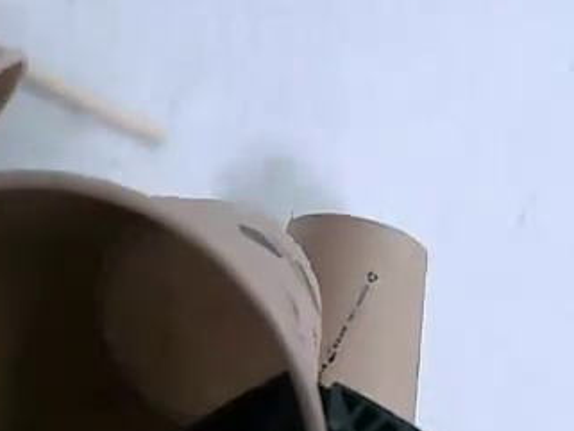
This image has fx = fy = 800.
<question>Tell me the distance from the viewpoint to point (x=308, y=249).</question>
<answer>about 25.7cm</answer>
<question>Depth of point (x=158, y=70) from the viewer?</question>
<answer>about 29.8cm</answer>
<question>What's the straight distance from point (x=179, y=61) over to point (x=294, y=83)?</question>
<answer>about 4.5cm</answer>
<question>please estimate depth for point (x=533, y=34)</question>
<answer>about 37.3cm</answer>
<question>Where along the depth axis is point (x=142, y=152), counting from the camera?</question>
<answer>about 29.2cm</answer>
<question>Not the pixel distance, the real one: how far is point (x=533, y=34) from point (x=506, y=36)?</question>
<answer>about 1.6cm</answer>
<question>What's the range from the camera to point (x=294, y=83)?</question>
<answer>about 31.9cm</answer>
